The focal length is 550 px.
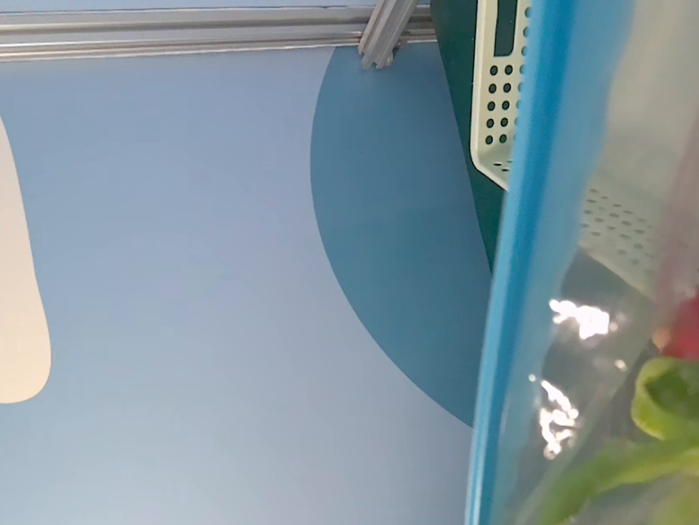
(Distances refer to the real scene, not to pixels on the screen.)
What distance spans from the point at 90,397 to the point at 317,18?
19.27 inches

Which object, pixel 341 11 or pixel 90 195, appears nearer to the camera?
pixel 90 195

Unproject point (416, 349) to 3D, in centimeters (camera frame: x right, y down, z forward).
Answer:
(9.1, 10.7, 70.9)

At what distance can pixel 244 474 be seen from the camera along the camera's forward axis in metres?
0.65

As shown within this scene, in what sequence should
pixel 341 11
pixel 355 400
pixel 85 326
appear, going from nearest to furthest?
1. pixel 85 326
2. pixel 355 400
3. pixel 341 11

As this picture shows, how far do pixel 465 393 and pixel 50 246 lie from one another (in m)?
0.50

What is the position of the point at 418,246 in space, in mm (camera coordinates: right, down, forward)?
(95, -18, 728)

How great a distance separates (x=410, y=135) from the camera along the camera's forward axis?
0.75 m

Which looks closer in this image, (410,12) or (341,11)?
(410,12)

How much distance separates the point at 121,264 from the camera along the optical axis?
2.136 ft

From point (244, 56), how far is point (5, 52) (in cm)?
23.3

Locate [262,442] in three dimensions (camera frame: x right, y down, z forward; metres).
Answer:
(-0.098, 0.199, 0.656)

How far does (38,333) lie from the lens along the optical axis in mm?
623

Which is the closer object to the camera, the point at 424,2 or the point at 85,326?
the point at 85,326

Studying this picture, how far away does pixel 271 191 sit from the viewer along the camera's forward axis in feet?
2.30

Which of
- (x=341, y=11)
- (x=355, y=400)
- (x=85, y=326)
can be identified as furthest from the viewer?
(x=341, y=11)

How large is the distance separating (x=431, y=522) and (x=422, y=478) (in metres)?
0.06

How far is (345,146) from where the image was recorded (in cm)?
72.6

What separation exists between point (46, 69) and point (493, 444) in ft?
2.30

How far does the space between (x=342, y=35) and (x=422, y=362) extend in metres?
0.40

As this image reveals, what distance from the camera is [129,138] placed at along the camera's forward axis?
2.204 ft

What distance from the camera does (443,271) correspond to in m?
0.73

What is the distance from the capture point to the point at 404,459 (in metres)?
0.69
